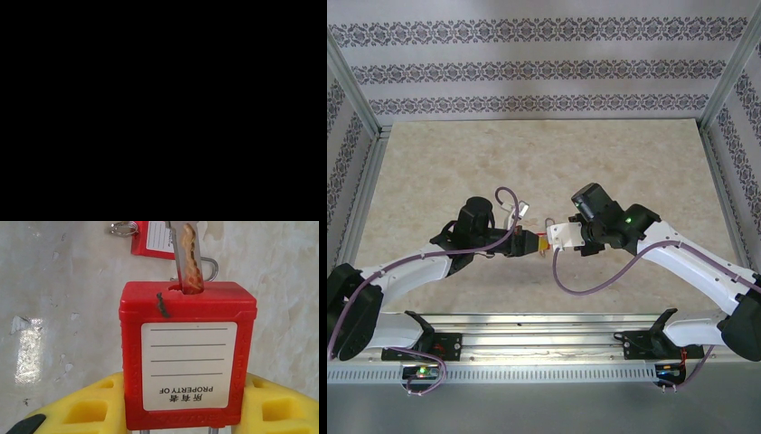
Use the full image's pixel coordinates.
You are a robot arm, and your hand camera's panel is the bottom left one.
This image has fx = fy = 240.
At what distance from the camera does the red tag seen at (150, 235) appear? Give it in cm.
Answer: 21.6
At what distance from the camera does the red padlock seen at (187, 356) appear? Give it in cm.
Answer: 6.9
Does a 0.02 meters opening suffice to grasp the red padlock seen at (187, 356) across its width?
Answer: Nope.
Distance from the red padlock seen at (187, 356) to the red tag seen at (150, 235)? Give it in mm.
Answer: 165
